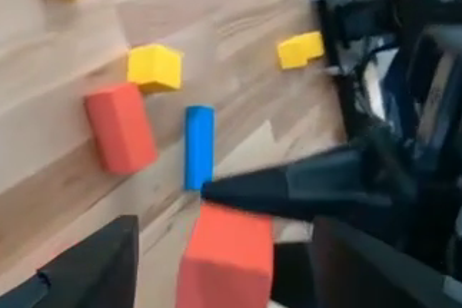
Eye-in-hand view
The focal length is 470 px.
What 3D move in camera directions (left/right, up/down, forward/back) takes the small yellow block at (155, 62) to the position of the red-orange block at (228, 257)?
40 millimetres to the right, 106 millimetres down, 205 millimetres back

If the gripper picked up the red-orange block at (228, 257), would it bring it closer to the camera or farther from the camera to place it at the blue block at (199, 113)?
farther

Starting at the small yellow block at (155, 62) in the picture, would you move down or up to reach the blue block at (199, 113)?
down

